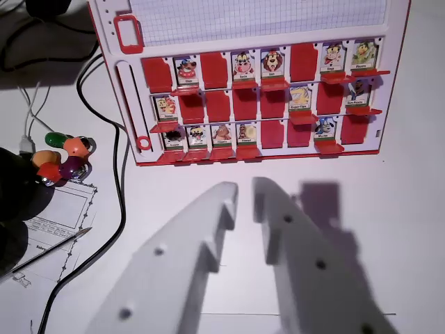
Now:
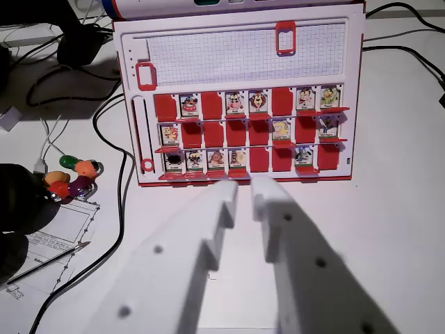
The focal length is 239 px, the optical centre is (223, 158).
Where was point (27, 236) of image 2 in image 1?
[25, 222]
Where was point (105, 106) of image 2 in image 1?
[89, 67]
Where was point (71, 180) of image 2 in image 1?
[62, 160]
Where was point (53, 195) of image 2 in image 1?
[44, 180]
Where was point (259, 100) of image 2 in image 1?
[274, 61]
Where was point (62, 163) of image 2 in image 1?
[48, 142]
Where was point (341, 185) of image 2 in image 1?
[367, 160]
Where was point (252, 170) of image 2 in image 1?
[263, 147]
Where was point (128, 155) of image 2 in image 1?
[121, 129]
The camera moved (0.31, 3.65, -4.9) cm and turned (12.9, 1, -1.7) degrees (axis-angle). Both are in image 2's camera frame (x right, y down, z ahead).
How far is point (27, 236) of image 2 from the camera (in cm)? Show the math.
Match in image 1: (25, 222)
Lens distortion: small
Corrected for the turn = (25, 222) rotated by (-12.9, -1, 1.7) degrees = (-3, 279)
Shift in y = 279 - 236 = 43 px
Pixels from centre = 279 - 158 = 121 px
Depth = (focal length · move down - pixels from centre · move ahead) / shift = (239 · 3.65 - 121 · (-4.9)) / 43 = (872.35 - (-592.9)) / 43 = 1465.25 / 43 = 34.1 cm
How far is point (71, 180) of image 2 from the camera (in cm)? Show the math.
Match in image 1: (62, 160)
Lens distortion: small
Corrected for the turn = (62, 160) rotated by (-12.9, -1, 1.7) degrees = (51, 210)
Shift in y = 210 - 180 = 30 px
Pixels from centre = 210 - 158 = 52 px
Depth = (focal length · move down - pixels from centre · move ahead) / shift = (239 · 3.65 - 52 · (-4.9)) / 30 = (872.35 - (-254.8)) / 30 = 1127.15 / 30 = 37.6 cm
